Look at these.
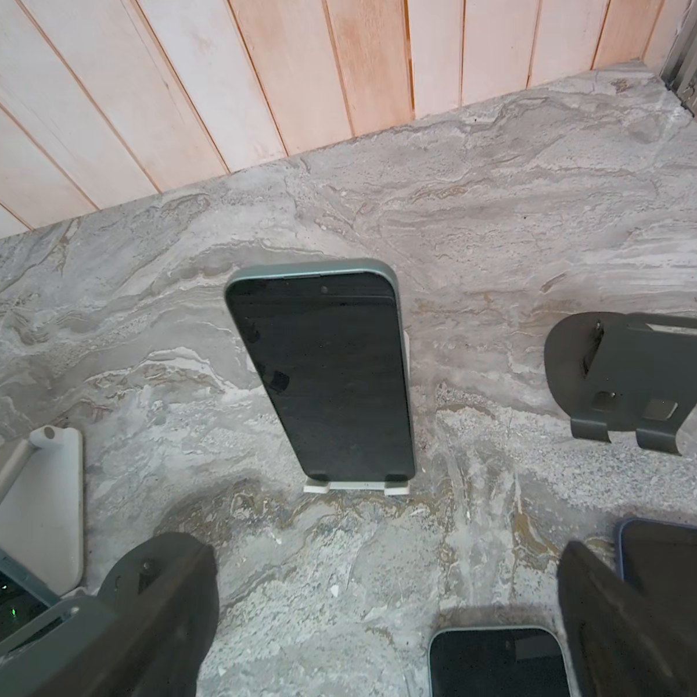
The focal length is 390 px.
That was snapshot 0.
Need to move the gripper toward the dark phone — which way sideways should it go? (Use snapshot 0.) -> right
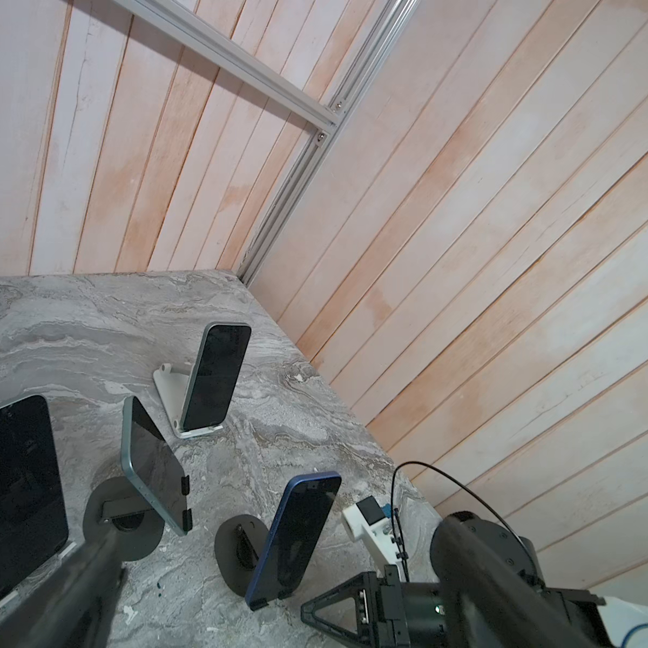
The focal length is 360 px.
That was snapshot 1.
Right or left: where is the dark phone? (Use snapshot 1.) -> left
